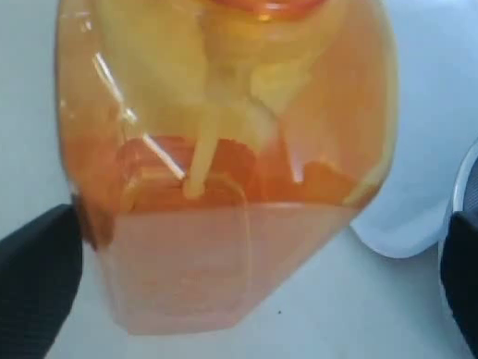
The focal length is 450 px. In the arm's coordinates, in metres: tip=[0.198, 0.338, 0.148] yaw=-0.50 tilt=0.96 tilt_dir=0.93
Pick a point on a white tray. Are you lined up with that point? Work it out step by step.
White tray: pixel (470, 76)
Going straight down, the gripper lands at: (207, 334)
Offset right in the picture ≈ 0.215 m
Offset up in the picture ≈ 0.221 m
Picture right, in the arm's axes = (cos(yaw), sin(yaw)) = (cos(-0.50), sin(-0.50)) = (0.878, -0.479)
Picture up, in the arm's axes = (-sin(yaw), cos(yaw)) = (0.479, 0.878)
Move = offset right · picture right + offset up · picture up = 0.215 · (0.878, -0.479) + 0.221 · (0.479, 0.878) = (0.295, 0.091) m
Target = tip + move = (0.198, 0.338) + (0.295, 0.091) = (0.493, 0.429) m
Distance to move = √(0.295² + 0.091²) = 0.309 m
Lined up (within 0.02 m)? 0.309 ≥ 0.02, so no
